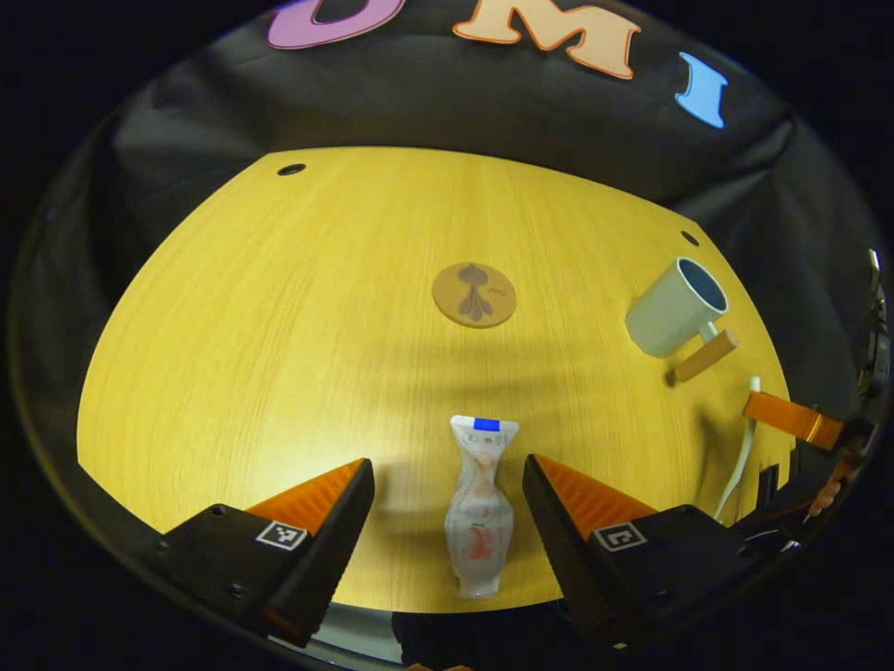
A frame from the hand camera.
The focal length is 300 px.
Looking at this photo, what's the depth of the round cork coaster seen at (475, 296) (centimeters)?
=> around 28.6 cm
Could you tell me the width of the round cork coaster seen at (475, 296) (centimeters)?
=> around 8.4 cm
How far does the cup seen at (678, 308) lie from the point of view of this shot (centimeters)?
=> around 22.3 cm
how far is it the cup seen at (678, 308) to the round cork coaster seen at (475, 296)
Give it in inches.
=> around 8.0 in
